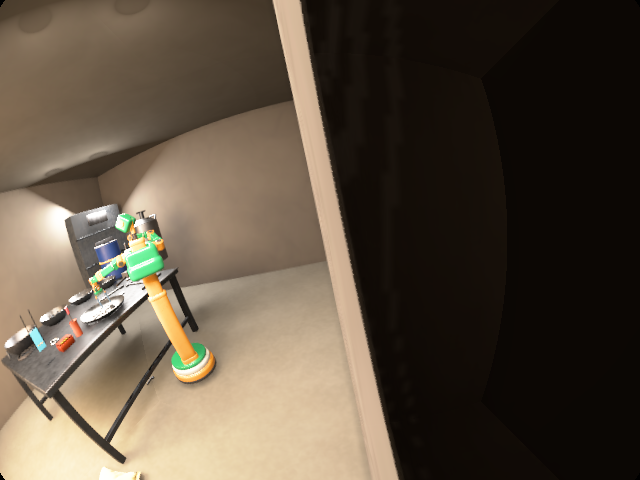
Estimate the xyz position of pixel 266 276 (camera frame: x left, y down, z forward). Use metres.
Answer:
(0.840, 0.573, 3.655)

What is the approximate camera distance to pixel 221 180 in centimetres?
337.6

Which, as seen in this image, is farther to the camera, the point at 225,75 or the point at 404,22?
the point at 225,75

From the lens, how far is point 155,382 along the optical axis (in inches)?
61.60

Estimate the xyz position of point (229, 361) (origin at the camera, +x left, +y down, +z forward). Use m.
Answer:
(0.813, 1.092, 1.848)

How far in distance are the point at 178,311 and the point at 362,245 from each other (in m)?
3.316

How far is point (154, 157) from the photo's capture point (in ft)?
10.444

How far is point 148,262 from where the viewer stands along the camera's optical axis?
133.7cm

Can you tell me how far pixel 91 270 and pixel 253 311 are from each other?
2.719 metres

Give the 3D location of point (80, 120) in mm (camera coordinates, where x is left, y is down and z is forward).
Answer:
(2267, -1131, 1221)

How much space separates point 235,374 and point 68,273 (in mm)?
3446

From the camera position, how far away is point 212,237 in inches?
142.12

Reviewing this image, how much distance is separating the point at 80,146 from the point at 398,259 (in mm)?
3491

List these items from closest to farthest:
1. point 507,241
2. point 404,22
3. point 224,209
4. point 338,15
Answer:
point 507,241 → point 404,22 → point 338,15 → point 224,209

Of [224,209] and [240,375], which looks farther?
[224,209]

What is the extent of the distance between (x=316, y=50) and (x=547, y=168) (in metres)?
0.770

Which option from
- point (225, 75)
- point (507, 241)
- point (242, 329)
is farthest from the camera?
point (242, 329)

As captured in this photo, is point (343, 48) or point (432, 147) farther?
point (343, 48)

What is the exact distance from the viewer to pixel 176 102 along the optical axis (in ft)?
6.444

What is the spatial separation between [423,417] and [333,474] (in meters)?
1.067

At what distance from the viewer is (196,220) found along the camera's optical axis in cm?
352.0

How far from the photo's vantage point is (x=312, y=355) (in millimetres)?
1802

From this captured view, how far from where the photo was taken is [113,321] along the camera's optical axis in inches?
47.33
